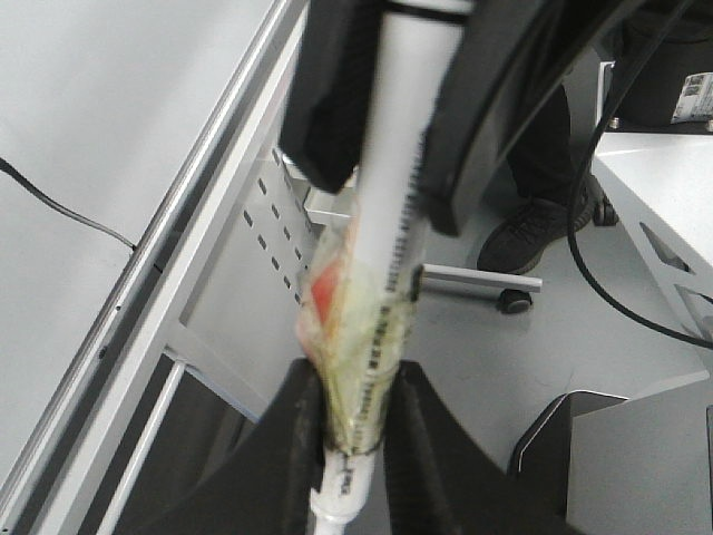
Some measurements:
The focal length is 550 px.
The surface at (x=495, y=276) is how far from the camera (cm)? 118.8cm
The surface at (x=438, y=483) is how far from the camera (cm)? 7.2cm
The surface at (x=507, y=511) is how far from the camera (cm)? 6.6cm
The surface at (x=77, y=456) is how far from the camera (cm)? 35.5cm
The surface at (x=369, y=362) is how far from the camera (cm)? 9.9cm
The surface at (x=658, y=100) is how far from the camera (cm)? 37.1cm
